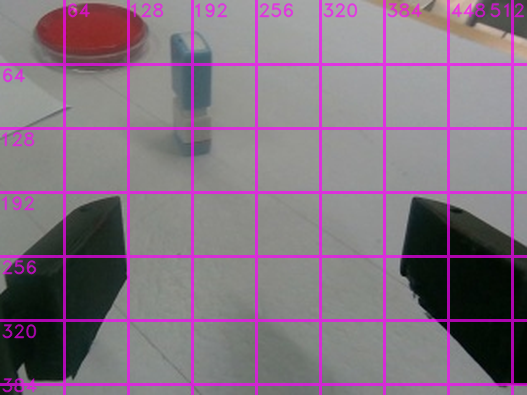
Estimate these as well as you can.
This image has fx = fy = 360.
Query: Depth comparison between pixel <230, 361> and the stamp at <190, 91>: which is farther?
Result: stamp at <190, 91>
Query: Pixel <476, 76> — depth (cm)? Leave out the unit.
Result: 31.0
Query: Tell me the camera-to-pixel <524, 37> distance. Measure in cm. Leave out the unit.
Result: 138.8
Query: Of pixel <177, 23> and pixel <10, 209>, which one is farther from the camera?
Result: pixel <177, 23>
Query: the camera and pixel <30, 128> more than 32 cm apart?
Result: no
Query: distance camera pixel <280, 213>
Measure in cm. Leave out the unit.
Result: 18.2
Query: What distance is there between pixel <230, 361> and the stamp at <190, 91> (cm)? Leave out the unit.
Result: 11.9
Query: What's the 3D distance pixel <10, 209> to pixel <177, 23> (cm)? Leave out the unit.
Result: 21.4
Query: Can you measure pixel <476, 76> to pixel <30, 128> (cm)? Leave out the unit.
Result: 33.5
